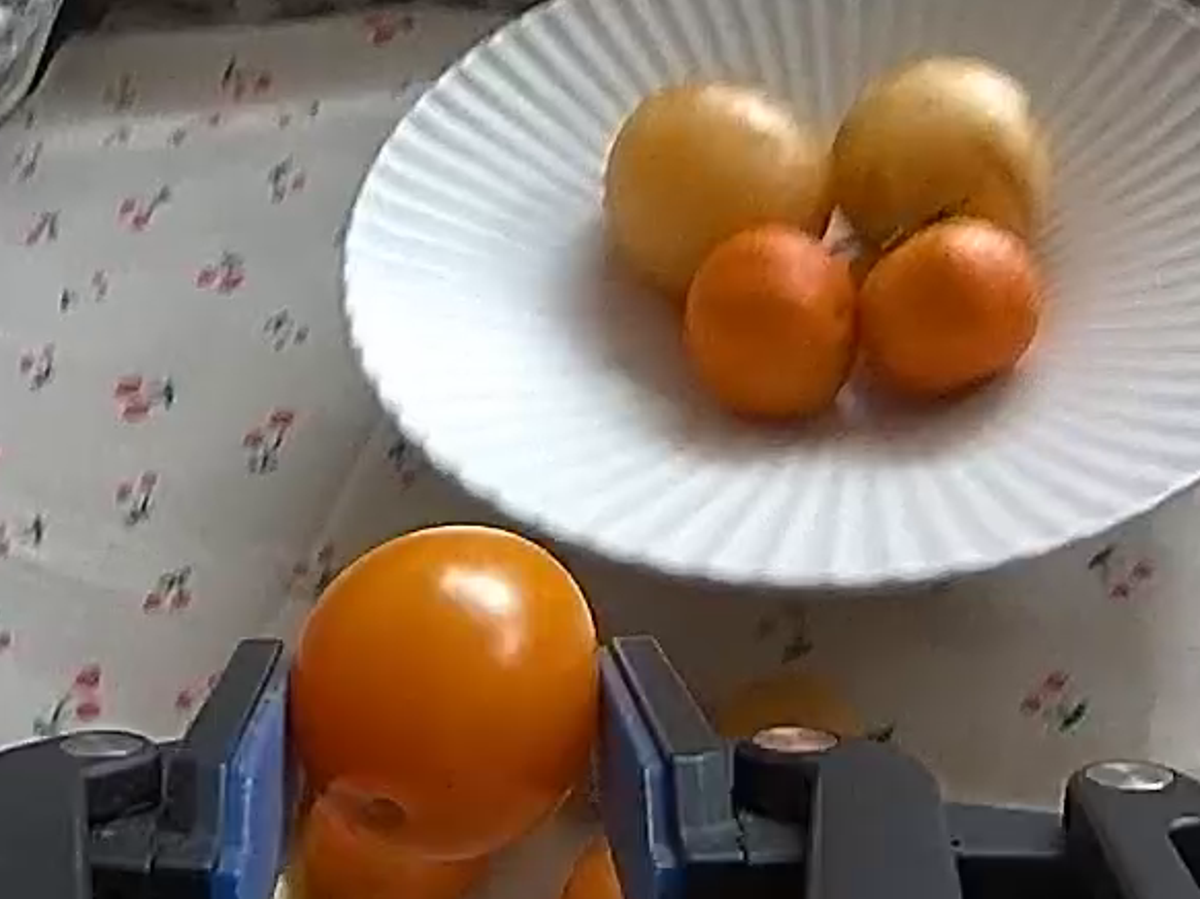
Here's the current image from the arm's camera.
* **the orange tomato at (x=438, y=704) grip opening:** 3 cm
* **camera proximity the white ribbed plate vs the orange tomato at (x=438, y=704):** the orange tomato
